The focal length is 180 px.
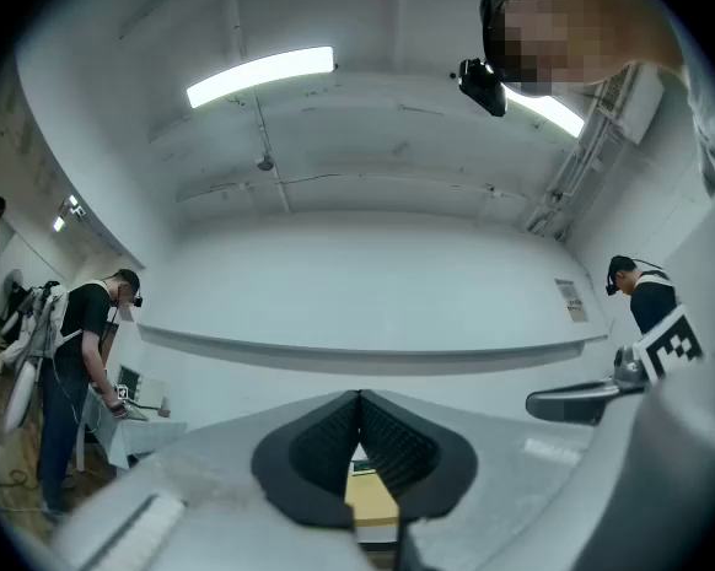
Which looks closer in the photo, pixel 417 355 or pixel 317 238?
pixel 417 355

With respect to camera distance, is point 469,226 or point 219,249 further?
point 469,226

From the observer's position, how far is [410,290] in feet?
4.74

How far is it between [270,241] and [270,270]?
0.41m

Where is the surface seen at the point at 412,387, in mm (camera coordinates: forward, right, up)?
(1176, 389, -716)

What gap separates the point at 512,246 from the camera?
1779 mm

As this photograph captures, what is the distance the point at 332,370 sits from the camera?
4.092 feet

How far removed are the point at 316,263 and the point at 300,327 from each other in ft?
1.98

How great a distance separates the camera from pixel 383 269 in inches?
61.58

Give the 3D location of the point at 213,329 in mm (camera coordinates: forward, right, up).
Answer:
(1241, -1166, -350)

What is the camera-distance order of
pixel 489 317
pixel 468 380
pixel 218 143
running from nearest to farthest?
pixel 468 380
pixel 489 317
pixel 218 143

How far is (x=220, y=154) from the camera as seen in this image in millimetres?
1564

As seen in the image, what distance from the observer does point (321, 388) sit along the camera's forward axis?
1.18 meters

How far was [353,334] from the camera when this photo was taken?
124.4cm

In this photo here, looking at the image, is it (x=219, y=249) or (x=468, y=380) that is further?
(x=219, y=249)

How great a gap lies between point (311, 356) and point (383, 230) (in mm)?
1373

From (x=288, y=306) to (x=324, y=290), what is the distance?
31.4 centimetres

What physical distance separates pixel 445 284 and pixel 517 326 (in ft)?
2.38

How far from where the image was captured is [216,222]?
6.728 ft

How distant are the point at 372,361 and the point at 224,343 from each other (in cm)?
125.8

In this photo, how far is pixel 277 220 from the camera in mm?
1991

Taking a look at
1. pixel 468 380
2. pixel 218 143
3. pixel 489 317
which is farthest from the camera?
pixel 218 143

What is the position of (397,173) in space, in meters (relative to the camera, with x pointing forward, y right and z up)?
(1.660, 0.395, 1.101)
